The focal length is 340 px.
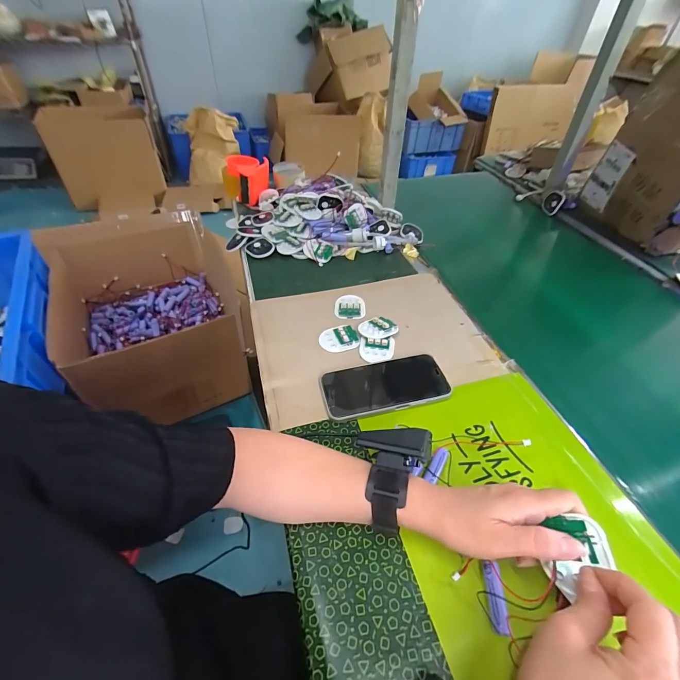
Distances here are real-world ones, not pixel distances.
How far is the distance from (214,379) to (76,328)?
388 millimetres

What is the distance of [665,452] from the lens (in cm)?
74.3

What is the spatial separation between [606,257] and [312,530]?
0.833m

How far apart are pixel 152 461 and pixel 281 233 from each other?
0.528m

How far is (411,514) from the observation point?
285mm

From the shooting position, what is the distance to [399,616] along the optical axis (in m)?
0.285

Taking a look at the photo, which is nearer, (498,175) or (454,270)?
(498,175)

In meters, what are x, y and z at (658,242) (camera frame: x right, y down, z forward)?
(0.640, -0.196, 0.689)

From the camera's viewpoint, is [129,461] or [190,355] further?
[190,355]

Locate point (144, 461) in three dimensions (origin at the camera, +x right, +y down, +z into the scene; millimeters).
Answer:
(-153, 95, 267)

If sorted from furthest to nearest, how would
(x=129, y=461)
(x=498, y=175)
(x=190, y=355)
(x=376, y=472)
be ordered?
(x=498, y=175) → (x=190, y=355) → (x=376, y=472) → (x=129, y=461)

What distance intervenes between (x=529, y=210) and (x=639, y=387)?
0.505 metres

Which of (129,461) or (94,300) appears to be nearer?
(129,461)

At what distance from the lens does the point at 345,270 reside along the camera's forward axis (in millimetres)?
647

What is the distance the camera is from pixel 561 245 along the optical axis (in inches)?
34.37

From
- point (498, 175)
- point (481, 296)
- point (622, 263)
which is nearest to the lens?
point (622, 263)

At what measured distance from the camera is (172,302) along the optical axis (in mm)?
834

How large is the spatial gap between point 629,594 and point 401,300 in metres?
0.444

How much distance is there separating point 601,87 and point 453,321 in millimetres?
644

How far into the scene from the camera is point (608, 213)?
0.781 m

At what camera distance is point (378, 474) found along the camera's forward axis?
304 millimetres

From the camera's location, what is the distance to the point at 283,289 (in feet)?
1.978

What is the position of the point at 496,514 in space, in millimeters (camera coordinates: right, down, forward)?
(118, 132, 259)
